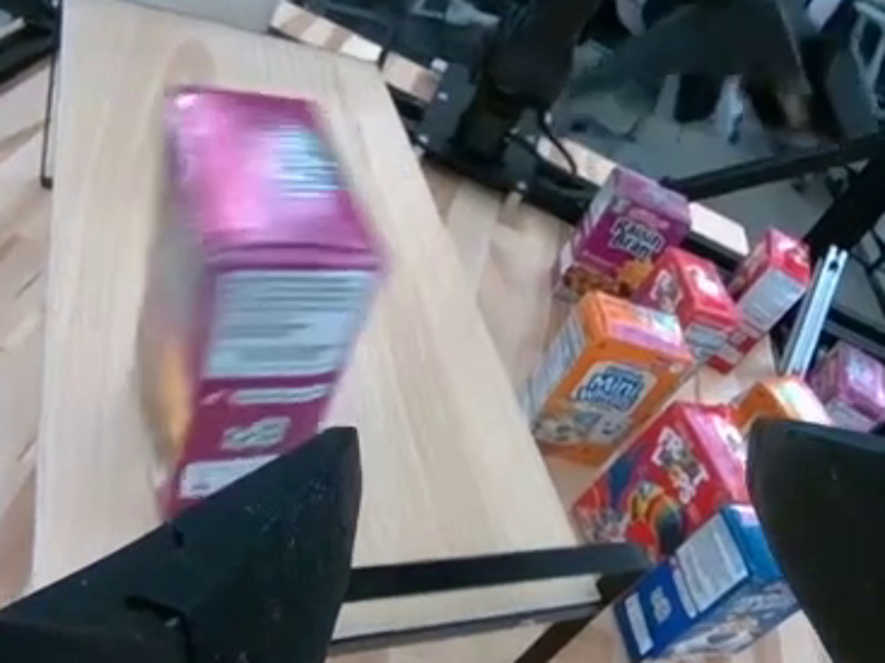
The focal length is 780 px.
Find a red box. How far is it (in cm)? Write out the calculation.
Pixel: (683, 292)
Opposite edges: (655, 266), (730, 338)
Size in pixels = √((730 - 655)² + (338 - 266)²) = 104 px
Real size ≈ 7.9 cm
Distance from the camera = focal length · real size / size in pixels = 780 · 7.9 / 104 = 59.2 cm
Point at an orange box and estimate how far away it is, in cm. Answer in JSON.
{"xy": [613, 367], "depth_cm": 50.3}
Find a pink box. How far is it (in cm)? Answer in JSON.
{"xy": [266, 254], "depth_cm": 18.5}
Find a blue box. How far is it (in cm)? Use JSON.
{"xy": [710, 601], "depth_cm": 42.5}
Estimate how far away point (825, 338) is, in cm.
88.3
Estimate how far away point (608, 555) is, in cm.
29.1
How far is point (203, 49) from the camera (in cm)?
46.8
